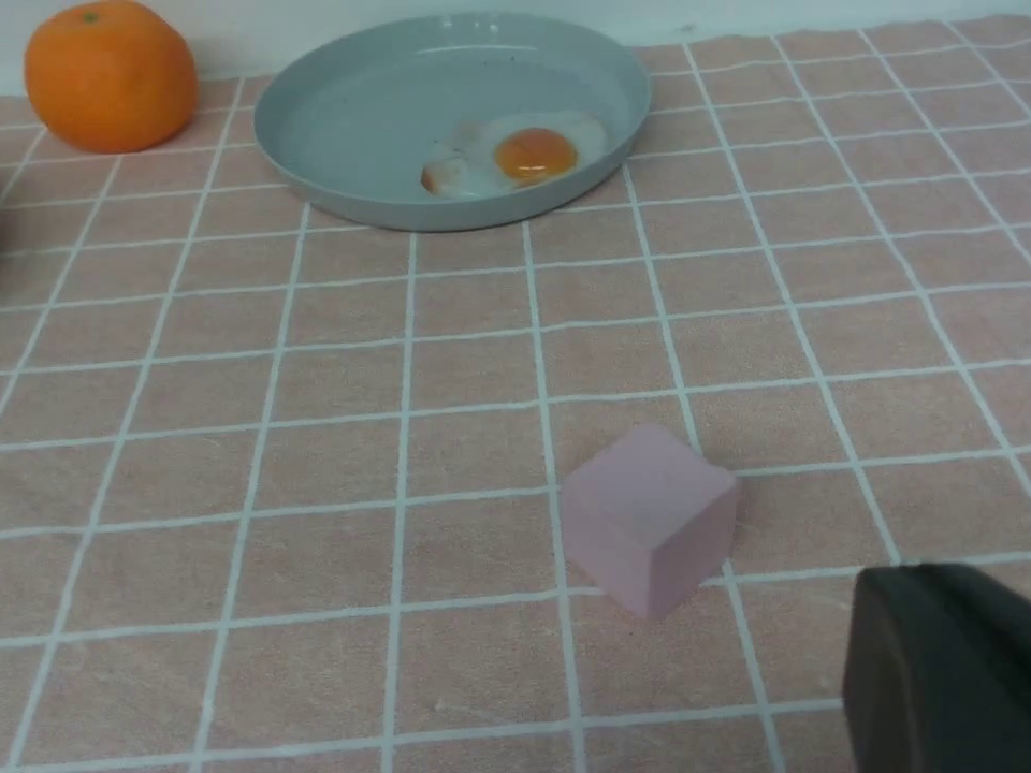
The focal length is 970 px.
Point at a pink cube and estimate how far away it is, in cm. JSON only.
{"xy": [645, 516], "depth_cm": 25.0}
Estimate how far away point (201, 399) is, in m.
0.345
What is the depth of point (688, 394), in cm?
33.2
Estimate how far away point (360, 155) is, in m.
0.458
